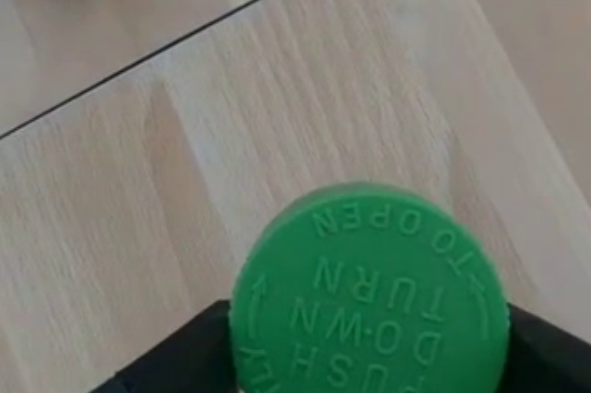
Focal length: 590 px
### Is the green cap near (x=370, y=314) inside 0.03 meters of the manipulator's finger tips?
yes

